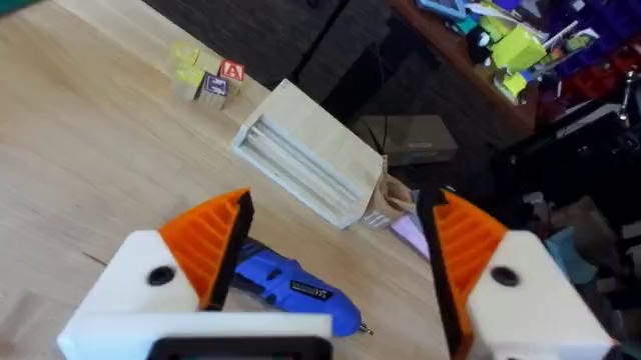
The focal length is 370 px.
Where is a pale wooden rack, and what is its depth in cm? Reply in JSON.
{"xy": [311, 164], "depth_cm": 47.5}
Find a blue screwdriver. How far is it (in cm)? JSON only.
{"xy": [285, 285], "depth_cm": 37.3}
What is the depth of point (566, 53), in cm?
148.0
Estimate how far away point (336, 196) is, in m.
0.486
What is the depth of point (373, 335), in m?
0.450
